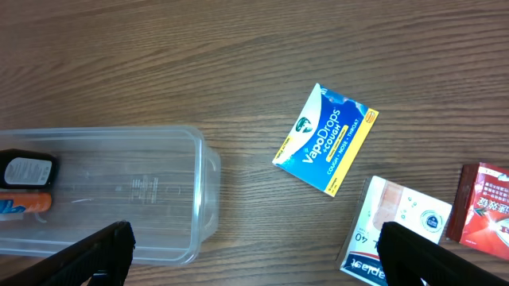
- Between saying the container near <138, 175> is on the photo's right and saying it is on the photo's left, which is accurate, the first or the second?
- the second
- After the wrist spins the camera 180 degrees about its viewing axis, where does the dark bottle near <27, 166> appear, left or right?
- right
